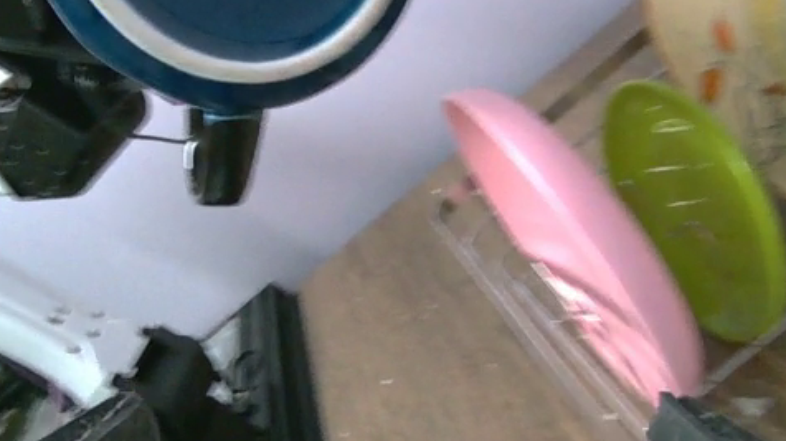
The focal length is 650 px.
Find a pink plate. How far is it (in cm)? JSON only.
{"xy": [560, 213], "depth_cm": 25.1}
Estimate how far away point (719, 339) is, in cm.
37.0
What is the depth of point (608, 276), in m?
0.248
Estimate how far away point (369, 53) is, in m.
0.143
